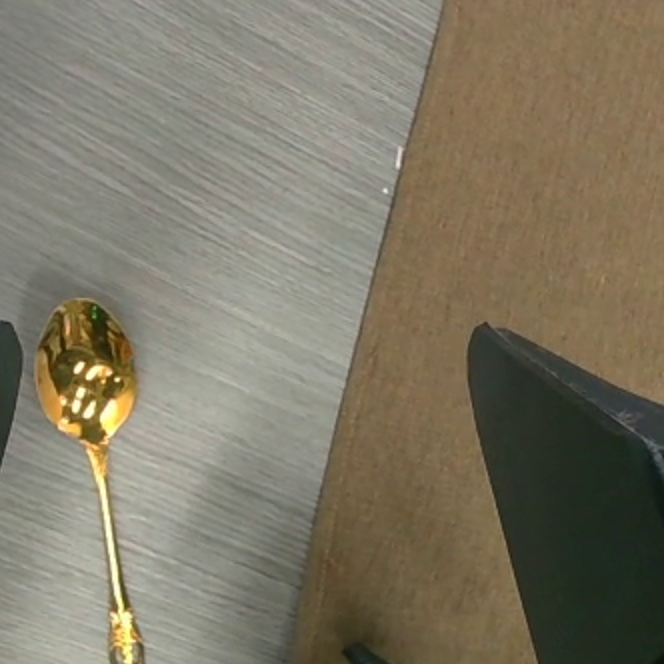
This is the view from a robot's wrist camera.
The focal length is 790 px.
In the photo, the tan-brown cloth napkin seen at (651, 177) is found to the right of the gripper.
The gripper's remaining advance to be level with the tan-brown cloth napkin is 20.5 cm.
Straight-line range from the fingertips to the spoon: 18.0 cm.
